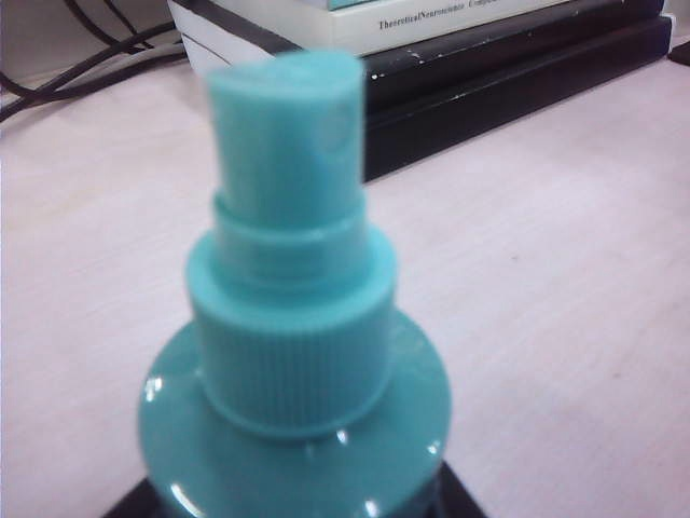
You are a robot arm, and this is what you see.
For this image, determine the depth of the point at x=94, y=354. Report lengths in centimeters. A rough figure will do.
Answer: Looks like 16 centimeters.
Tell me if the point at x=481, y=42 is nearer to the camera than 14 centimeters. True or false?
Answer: false
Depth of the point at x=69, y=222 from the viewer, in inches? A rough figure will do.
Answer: The depth is 9 inches.
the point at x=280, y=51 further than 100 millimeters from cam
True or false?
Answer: true
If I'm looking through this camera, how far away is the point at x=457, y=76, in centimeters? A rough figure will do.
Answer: Maybe 27 centimeters.
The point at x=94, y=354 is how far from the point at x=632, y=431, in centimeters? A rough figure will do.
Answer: About 16 centimeters apart.
